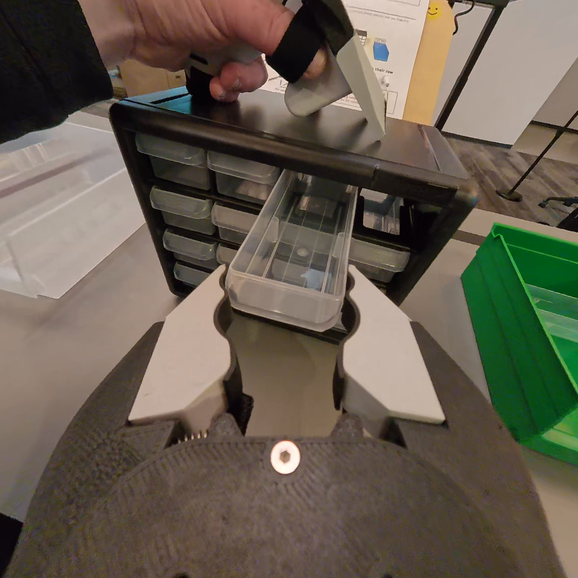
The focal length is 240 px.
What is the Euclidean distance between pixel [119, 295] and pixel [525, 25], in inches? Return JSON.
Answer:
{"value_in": 195.1}
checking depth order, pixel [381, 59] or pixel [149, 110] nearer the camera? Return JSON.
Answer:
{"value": "pixel [149, 110]"}
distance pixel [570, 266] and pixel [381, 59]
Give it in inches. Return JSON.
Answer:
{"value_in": 16.9}
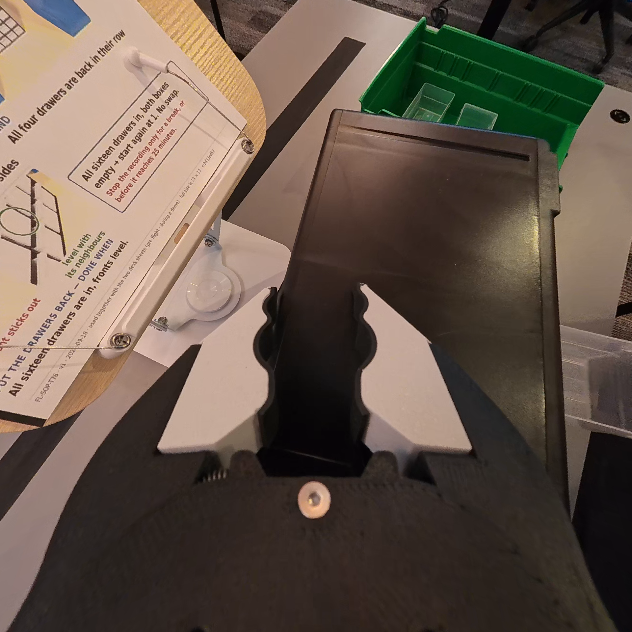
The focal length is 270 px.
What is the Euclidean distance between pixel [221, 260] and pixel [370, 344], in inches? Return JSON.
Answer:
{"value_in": 13.7}
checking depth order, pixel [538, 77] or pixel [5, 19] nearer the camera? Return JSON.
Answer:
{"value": "pixel [5, 19]"}
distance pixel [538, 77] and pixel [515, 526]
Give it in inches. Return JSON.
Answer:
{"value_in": 23.7}
